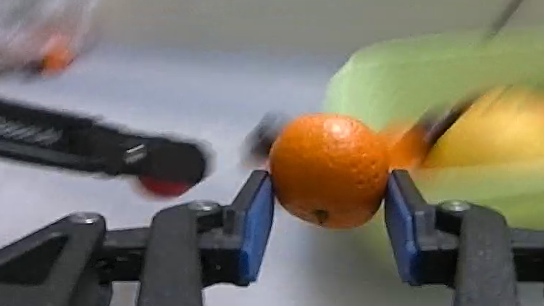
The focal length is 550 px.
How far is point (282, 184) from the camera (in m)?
0.14
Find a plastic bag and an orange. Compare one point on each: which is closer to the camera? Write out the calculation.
Plastic bag: at (32, 19), depth ≈ 62.5 cm
Orange: at (329, 164), depth ≈ 13.6 cm
Depths: 13.6 < 62.5
Closer to the camera: orange
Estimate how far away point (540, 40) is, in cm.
34.7
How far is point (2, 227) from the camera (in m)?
0.30
